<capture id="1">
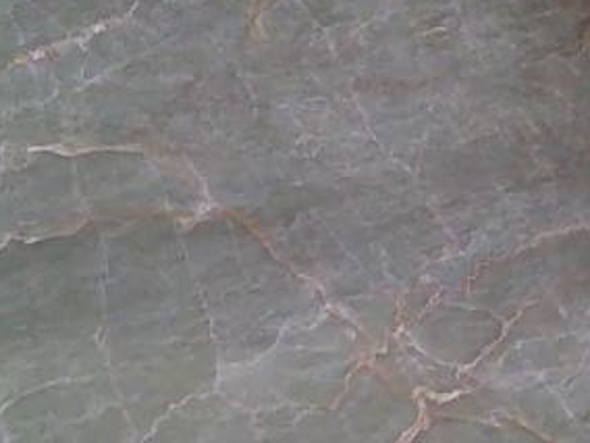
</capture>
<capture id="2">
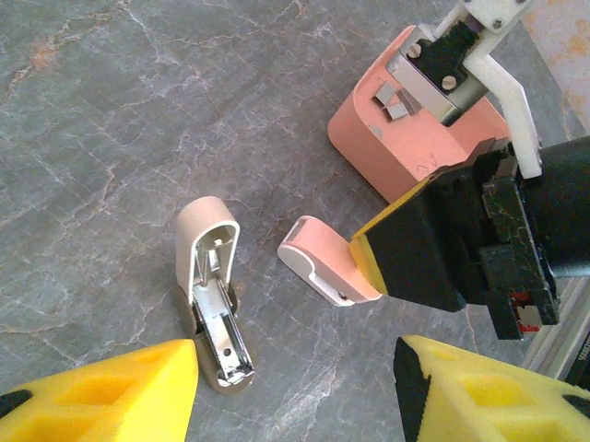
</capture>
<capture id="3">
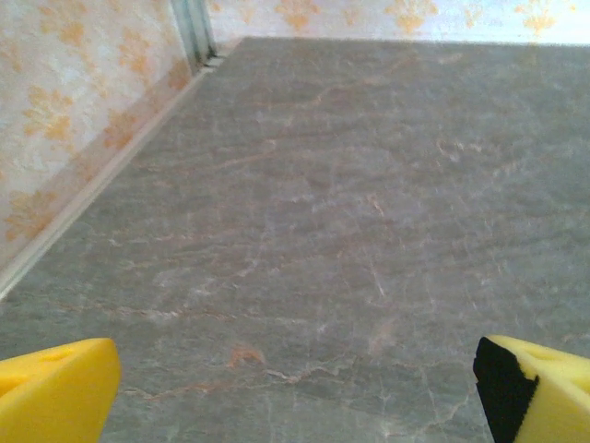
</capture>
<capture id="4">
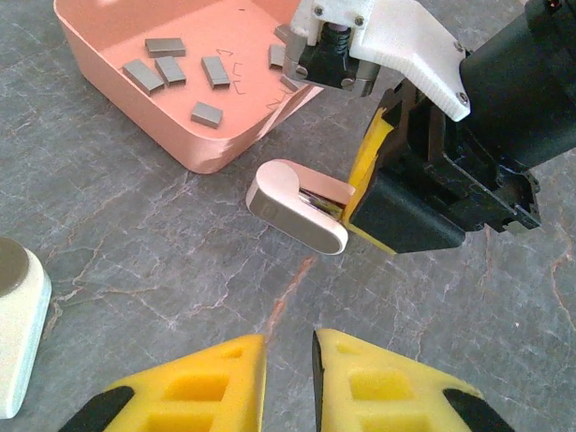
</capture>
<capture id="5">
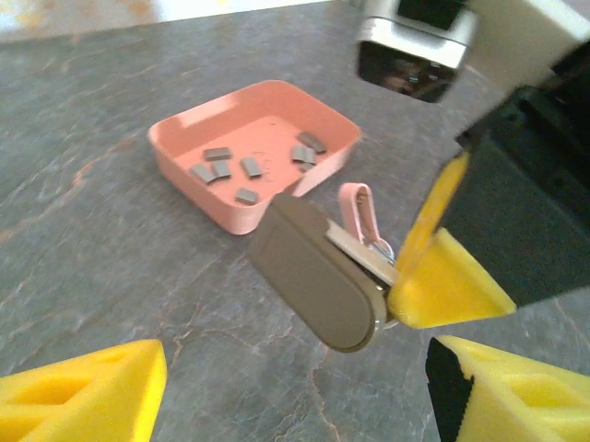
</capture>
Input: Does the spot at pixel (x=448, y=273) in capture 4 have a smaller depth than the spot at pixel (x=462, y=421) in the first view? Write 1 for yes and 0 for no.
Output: 0
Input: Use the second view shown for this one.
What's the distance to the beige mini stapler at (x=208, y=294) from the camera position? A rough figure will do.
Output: 184 millimeters.
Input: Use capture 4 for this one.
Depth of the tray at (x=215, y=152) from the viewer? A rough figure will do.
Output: 202 millimeters.
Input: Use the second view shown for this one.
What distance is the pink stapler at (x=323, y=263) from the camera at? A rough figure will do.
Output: 207 millimeters.
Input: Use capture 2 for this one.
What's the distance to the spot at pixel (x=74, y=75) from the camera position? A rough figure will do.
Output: 202 millimeters.
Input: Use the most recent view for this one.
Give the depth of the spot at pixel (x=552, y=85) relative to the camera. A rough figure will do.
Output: 121 millimeters.
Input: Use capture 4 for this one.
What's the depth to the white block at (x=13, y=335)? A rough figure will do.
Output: 140 millimeters.
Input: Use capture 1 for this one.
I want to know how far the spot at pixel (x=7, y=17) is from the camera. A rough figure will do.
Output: 201 millimeters.
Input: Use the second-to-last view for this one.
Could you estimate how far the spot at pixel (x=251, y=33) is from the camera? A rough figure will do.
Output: 299 millimeters.
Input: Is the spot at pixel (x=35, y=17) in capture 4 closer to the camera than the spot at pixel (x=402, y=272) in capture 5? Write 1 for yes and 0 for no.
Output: 0
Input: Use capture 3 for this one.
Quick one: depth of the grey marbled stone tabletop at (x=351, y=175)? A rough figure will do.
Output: 290 millimeters.
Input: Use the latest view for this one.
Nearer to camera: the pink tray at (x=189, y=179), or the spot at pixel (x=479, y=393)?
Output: The spot at pixel (x=479, y=393).
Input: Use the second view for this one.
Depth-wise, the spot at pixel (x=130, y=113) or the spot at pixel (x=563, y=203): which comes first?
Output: The spot at pixel (x=563, y=203).
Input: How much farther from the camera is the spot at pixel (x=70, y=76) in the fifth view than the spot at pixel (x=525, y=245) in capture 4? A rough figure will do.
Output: 135 millimeters.
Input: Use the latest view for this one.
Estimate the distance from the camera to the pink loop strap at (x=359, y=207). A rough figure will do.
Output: 292 millimeters.
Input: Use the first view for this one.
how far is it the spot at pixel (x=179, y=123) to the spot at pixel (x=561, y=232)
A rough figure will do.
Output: 102 millimeters.
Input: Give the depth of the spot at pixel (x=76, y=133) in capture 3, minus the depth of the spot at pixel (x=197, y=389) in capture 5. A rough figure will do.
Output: 141 millimeters.
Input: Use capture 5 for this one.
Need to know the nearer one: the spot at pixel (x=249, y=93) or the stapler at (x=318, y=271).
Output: The stapler at (x=318, y=271).
